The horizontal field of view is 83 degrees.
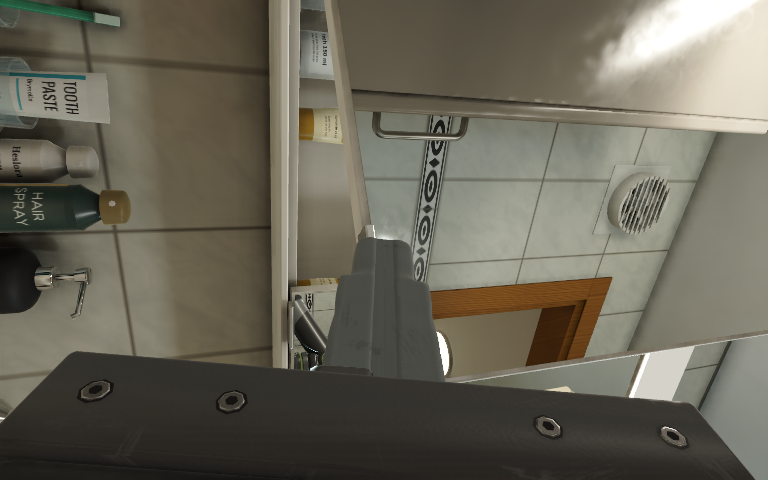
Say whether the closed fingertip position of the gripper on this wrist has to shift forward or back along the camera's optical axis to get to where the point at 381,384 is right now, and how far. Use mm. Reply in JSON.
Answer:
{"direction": "back", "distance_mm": 90}

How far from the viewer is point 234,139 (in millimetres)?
538

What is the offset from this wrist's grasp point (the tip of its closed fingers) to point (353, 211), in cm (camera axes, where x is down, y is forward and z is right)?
(-2.2, 4.1, -1.4)

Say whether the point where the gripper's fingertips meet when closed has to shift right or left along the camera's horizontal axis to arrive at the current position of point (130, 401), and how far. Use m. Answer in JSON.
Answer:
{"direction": "left", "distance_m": 0.038}

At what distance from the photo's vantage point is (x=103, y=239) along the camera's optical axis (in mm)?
536

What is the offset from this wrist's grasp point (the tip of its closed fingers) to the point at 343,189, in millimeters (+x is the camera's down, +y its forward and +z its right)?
(-78, 434, -55)

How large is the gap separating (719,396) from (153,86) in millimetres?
1384

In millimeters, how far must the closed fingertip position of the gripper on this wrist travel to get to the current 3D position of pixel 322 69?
341

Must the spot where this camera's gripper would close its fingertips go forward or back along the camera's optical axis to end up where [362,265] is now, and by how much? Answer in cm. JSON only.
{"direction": "back", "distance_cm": 2.5}

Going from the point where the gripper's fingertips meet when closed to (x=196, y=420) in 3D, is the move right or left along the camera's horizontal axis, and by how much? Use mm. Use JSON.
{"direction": "left", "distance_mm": 27}

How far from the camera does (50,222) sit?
415 millimetres

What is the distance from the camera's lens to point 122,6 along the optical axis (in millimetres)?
454

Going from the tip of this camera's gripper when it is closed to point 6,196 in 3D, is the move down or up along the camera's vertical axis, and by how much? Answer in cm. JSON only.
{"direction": "up", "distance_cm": 4.9}

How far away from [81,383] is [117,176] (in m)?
0.53

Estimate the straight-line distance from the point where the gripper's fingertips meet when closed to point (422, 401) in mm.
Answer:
94

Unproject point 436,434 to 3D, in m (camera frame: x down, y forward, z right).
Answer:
(0.030, 0.066, 0.008)

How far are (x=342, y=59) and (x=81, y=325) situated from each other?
21.69 inches

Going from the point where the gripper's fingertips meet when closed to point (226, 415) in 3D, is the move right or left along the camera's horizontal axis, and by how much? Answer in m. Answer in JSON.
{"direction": "left", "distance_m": 0.023}

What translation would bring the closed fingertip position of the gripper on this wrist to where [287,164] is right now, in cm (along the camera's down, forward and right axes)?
(-8.3, 26.5, -9.5)

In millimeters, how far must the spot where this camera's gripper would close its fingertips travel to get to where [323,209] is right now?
447
